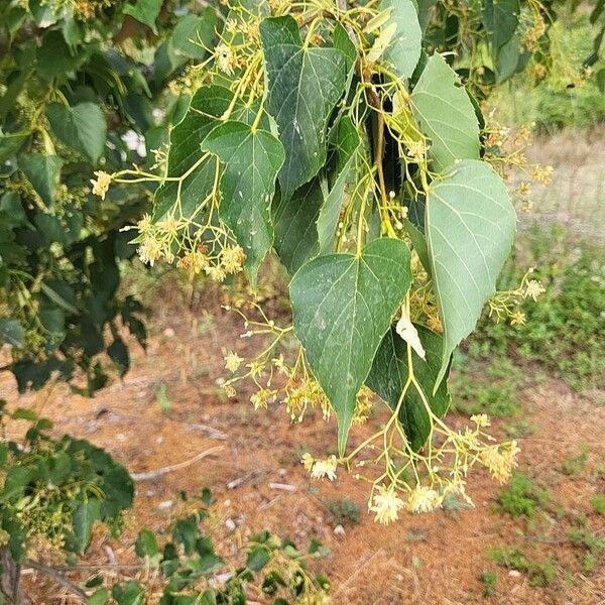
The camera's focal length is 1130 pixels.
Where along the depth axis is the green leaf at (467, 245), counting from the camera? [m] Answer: ~0.426 metres.
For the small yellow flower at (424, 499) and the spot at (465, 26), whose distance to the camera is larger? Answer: The spot at (465, 26).
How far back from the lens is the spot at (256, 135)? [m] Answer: ~0.431 metres.
